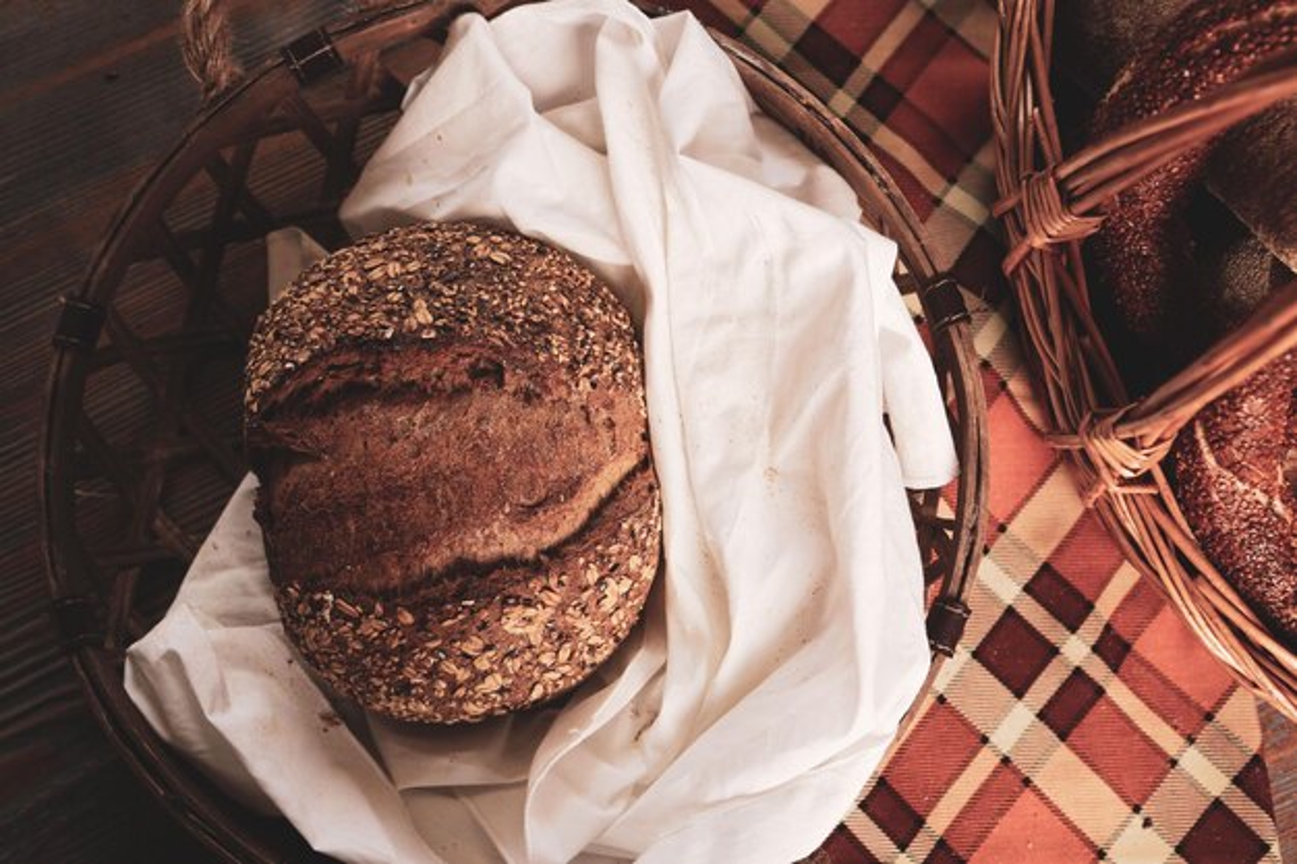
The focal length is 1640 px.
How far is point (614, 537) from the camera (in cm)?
68.6
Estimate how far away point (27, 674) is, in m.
0.80
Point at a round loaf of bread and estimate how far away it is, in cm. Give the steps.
Position in the image: (452, 469)
Endpoints: (423, 224), (481, 717)
Apparent span = √((481 - 423)² + (717 - 224)²) = 496 px
Physical span ≈ 20.5 cm
Distance = focal length · physical span / apparent span = 1640 · 20.5 / 496 = 67.8 cm
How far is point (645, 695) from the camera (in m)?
0.73
